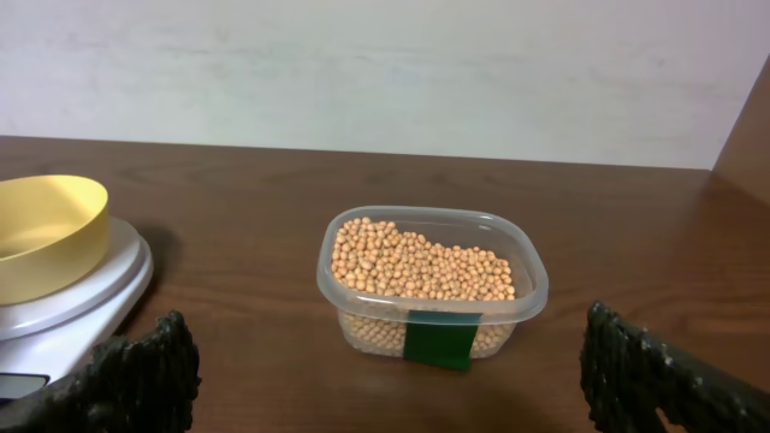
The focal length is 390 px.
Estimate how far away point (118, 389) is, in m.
0.068
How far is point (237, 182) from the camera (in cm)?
51.4
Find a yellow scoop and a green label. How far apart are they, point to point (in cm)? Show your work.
Yellow scoop: pixel (57, 206), depth ≈ 32.3 cm
Green label: pixel (437, 344), depth ≈ 27.1 cm
Difference in the image plane ≈ 32.5 cm
Depth difference = 32.3 - 27.1 = 5.2 cm
Distance = √(difference in the image plane² + depth difference²) = √(32.5² + 5.2²) = 32.9 cm
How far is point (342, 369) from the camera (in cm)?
28.0
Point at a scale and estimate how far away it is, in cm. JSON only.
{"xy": [54, 325], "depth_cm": 26.7}
